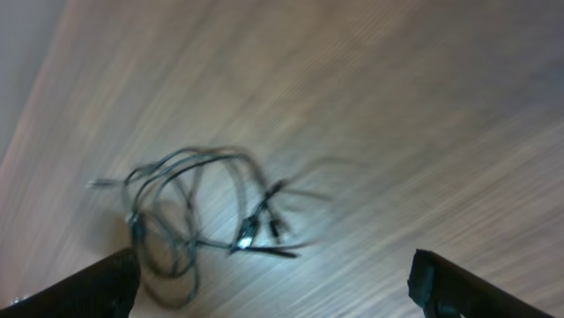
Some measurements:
the spot at (237,114) distance from lens: 28.2 centimeters
depth reading for the spot at (39,101): 46.6 centimeters
the spot at (162,45) z distance from camera: 32.6 centimeters
larger camera distance the spot at (363,246) or the spot at (464,123): The spot at (363,246)
camera proximity the spot at (134,239) vs the spot at (218,287): The spot at (218,287)
the spot at (237,114) / the spot at (134,239) distance: 22.7 centimeters
the spot at (218,287) to the spot at (464,123) dist: 27.6 centimeters
spatial distance the spot at (363,246) to the spot at (39,101): 54.5 centimeters
